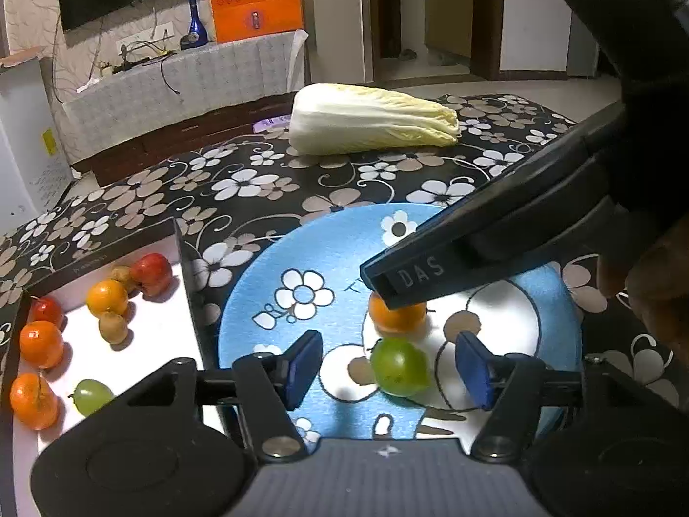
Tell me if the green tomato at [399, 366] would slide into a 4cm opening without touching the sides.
Yep.
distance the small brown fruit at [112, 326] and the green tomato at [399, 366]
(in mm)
204mm or so.
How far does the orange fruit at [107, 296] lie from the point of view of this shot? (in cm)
Roughly 21cm.
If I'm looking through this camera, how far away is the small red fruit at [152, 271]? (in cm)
About 24cm.
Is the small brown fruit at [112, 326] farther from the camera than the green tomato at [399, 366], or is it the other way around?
The more distant is the small brown fruit.
